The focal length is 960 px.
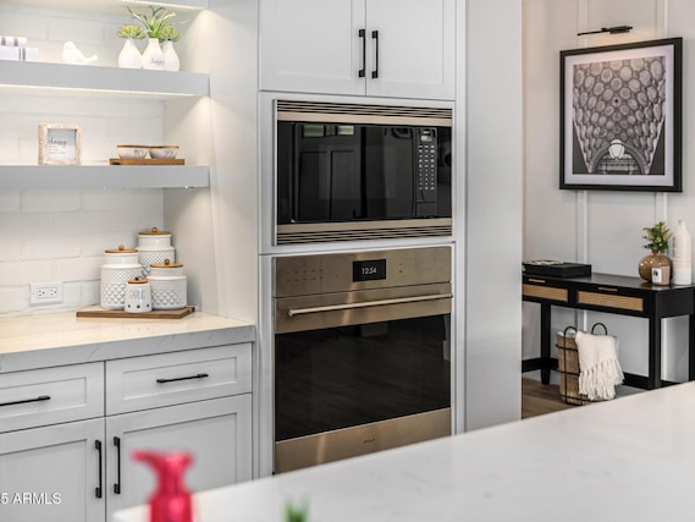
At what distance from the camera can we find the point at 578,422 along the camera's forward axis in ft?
5.67

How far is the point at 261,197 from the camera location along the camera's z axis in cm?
323

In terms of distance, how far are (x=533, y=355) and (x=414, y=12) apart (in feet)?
10.9

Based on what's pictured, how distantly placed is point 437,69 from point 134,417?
67.8 inches

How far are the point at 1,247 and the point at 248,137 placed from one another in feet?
3.17

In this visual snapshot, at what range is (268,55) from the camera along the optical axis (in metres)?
3.20

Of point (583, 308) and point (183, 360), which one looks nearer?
point (183, 360)

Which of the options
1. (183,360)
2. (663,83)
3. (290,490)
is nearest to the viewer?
(290,490)

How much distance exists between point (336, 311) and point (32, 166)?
1121 millimetres

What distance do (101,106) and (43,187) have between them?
1.87ft

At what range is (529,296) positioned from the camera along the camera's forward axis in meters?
5.86

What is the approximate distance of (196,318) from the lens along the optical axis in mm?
3417

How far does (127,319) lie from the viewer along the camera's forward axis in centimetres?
335

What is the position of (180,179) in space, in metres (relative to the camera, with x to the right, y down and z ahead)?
(-0.59, -0.29, 3.36)

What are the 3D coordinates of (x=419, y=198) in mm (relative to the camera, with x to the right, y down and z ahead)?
(274, -237, 3624)

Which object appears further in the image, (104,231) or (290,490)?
(104,231)

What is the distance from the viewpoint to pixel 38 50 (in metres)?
3.41

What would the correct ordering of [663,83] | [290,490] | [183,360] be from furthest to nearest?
1. [663,83]
2. [183,360]
3. [290,490]

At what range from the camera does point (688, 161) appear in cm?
540

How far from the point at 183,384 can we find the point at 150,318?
342 millimetres

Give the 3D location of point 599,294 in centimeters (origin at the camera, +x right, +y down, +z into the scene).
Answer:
(143, 19, 541)

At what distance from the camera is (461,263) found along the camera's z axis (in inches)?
149
